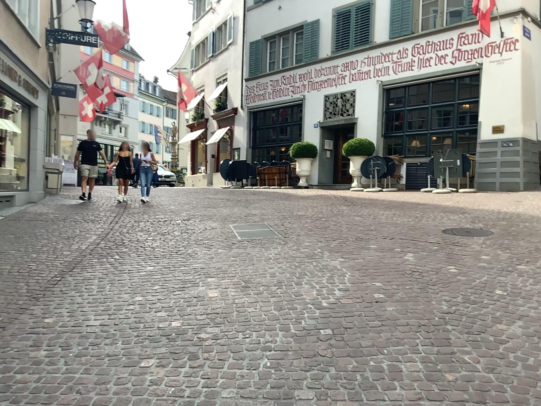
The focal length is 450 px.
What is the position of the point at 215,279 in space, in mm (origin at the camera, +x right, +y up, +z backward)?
(-533, -800, -4750)

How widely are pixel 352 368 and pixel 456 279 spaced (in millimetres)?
2251

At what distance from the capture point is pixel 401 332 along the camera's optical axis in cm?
334

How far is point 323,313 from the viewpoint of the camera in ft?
12.3

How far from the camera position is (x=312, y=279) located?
470 cm

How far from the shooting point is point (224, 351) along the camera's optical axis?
309 cm

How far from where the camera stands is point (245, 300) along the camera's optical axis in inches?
161

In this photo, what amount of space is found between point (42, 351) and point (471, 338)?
303 cm

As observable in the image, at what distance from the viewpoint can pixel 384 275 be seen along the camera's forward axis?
479 cm

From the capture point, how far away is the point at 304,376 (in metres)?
2.74

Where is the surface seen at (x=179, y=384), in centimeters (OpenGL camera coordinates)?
(-51, -107, -266)

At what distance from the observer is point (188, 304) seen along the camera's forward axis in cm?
400

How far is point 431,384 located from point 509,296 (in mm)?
1902

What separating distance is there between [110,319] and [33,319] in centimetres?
63

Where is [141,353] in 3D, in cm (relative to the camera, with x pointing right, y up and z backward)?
(-85, -102, -308)

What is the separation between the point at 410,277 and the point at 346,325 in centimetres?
152

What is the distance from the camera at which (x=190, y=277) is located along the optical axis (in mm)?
4840
